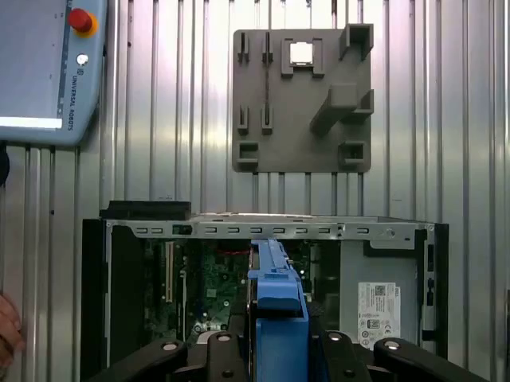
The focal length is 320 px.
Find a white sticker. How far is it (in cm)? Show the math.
Location: (378, 298)
Edges: (358, 316), (399, 316)
Apparent size = 399 - 358 = 41 px
Real size ≈ 4.2 cm
Distance from the camera = focal length · real size / apparent size = 320 · 4.2 / 41 = 32.8 cm
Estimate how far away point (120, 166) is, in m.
0.491
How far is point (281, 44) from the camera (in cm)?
46.9
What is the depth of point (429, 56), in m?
0.480
